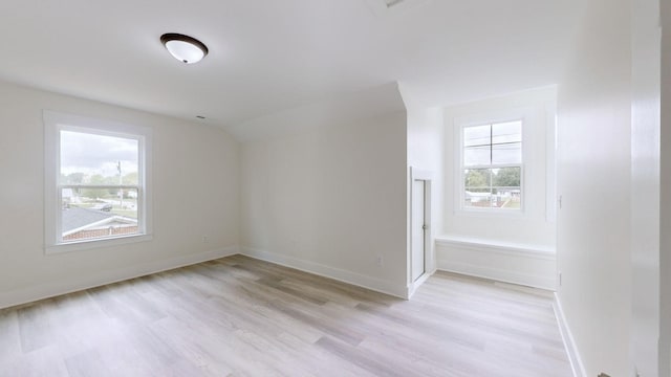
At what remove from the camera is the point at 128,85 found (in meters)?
2.99

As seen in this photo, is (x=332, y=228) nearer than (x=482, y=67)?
No

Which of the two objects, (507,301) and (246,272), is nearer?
(507,301)

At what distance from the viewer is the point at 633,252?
42cm

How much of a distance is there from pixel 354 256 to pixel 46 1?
3559 mm

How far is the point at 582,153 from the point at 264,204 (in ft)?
14.0

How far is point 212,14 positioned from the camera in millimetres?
1809

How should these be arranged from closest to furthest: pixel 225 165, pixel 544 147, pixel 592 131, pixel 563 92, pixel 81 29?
pixel 592 131
pixel 81 29
pixel 563 92
pixel 544 147
pixel 225 165

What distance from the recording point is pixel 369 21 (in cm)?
190

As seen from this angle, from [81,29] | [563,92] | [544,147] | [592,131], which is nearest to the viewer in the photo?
[592,131]

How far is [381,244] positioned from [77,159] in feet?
13.5

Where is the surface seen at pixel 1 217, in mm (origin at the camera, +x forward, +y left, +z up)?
(2943, 3683, -318)

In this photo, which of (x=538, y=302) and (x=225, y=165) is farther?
(x=225, y=165)

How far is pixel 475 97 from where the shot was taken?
11.3 feet

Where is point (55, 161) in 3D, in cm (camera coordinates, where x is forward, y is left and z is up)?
(328, 345, 33)

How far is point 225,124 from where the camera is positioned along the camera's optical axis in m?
4.74

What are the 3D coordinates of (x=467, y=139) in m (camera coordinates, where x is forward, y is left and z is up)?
(4.45, -2.19, 0.81)

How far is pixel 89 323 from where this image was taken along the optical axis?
2588 millimetres

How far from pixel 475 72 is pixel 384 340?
2.72 meters

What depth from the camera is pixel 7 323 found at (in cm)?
257

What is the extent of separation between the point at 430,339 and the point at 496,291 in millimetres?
1537

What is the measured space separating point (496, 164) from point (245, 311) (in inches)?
161

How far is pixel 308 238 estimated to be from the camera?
4.18m
